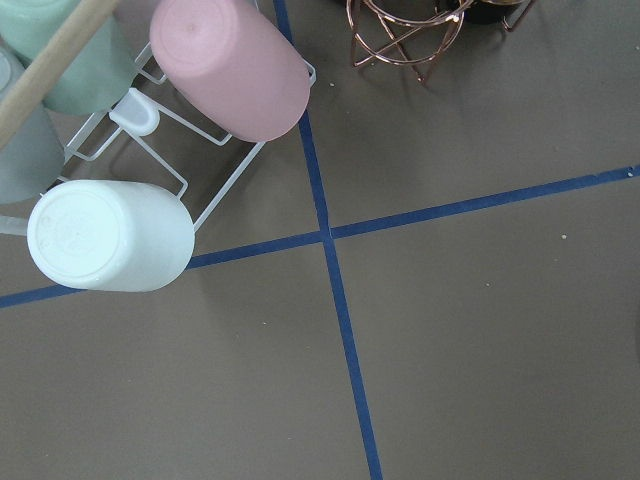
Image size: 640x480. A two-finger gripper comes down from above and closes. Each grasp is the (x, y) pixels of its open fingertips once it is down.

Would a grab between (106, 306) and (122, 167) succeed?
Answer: Yes

